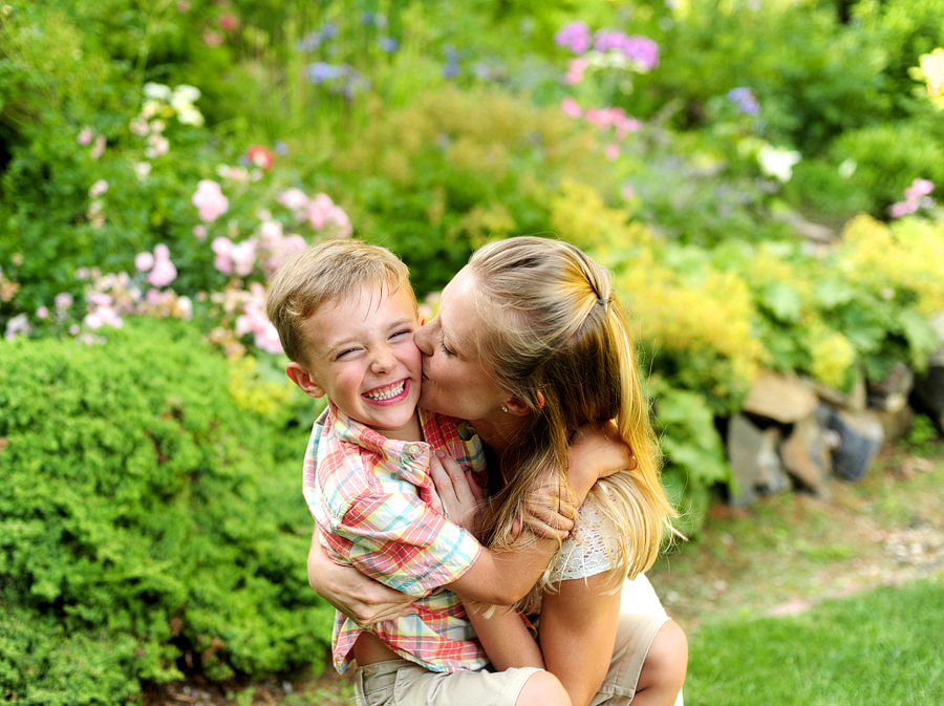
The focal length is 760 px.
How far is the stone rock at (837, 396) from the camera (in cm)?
487.1
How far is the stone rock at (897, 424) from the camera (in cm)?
534.4
